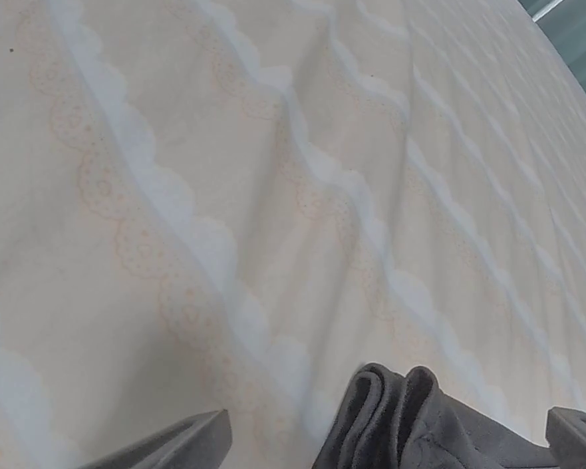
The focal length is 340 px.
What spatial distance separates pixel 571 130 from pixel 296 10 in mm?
545

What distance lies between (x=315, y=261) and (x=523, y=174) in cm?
26.1

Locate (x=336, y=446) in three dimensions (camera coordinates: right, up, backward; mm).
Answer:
(13, -80, -118)

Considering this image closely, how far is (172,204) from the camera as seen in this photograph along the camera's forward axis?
133 millimetres

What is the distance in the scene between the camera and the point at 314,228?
155 millimetres

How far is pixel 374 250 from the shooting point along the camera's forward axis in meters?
0.16

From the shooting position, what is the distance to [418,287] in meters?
0.17

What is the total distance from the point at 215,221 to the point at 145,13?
0.12 meters

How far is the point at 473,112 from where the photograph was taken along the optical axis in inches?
11.18

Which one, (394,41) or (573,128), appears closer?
(394,41)

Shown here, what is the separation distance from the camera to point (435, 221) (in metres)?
0.20

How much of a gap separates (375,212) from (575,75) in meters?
1.55

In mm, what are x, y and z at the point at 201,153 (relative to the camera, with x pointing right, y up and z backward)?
(-39, 34, -146)

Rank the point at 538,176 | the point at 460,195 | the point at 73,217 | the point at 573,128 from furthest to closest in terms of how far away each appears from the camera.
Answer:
the point at 573,128 → the point at 538,176 → the point at 460,195 → the point at 73,217

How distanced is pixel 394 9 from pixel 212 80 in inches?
8.77

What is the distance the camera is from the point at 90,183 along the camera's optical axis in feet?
0.40

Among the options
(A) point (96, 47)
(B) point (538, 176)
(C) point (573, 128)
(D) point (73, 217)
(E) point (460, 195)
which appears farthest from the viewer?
(C) point (573, 128)

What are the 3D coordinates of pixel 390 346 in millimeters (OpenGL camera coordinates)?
(43, -52, -149)

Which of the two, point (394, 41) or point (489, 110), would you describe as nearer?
point (394, 41)

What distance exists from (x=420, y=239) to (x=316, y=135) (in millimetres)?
81

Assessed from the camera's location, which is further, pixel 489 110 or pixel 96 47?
pixel 489 110

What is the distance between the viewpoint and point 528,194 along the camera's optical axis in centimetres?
27.3

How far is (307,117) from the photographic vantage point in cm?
18.1
